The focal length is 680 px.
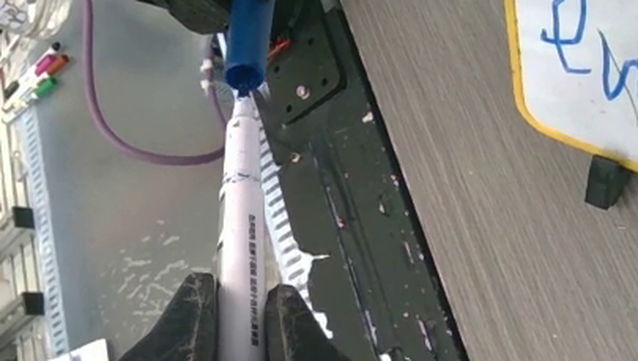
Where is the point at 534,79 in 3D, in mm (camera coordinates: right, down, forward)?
(116, -54, 384)

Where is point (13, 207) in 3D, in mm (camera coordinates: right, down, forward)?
(-391, 34, 838)

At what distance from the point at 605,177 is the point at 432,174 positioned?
12.9cm

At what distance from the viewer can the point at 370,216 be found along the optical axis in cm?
50.5

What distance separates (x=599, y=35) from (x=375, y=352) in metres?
0.26

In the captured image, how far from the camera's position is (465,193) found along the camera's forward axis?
0.46 m

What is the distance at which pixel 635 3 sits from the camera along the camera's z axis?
30.6cm

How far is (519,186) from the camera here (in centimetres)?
43.7

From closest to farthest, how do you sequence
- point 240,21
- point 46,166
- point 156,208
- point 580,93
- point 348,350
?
point 240,21, point 580,93, point 348,350, point 156,208, point 46,166

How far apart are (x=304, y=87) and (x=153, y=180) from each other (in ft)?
0.71

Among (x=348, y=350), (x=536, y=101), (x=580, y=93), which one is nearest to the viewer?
(x=580, y=93)

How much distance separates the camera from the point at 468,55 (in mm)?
473

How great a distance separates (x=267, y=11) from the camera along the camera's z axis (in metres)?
0.19

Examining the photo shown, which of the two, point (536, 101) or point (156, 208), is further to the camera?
point (156, 208)

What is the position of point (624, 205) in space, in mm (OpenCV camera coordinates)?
(170, 15, 395)

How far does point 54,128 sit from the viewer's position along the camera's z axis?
0.84m

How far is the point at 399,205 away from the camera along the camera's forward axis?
49.1 cm

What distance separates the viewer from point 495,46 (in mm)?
461

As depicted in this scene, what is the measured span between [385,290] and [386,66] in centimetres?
16.5

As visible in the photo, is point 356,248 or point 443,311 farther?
point 356,248

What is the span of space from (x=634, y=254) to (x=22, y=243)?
0.72 metres

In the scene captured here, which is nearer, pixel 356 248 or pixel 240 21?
pixel 240 21
